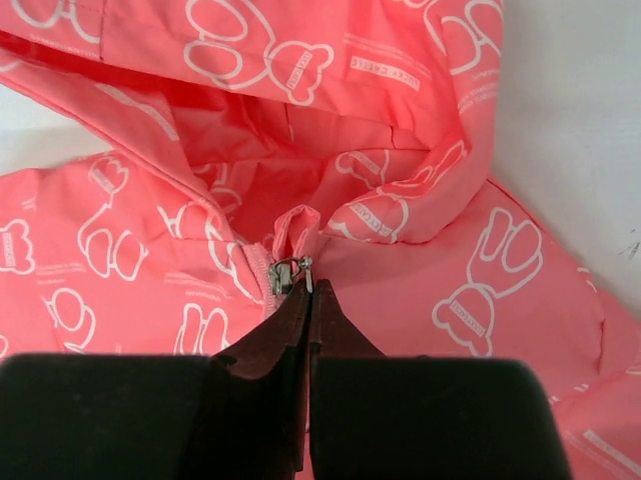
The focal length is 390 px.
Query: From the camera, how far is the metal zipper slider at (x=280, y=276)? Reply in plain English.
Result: Close to 14.6 centimetres.
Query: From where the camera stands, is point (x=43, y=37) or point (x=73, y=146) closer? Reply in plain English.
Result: Closer: point (x=43, y=37)
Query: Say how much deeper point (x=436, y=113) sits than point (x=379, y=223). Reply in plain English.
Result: It's 3.7 centimetres farther away.
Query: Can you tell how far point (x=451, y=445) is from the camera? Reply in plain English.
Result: That's 2.9 centimetres.
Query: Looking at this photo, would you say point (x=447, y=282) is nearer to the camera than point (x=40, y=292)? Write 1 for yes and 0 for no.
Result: 1
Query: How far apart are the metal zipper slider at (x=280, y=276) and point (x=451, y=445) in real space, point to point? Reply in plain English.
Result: I'd say 12.0 centimetres.
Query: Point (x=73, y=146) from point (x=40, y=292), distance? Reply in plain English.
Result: Around 9.4 centimetres.
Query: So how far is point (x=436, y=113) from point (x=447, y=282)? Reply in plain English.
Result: roughly 8.3 centimetres
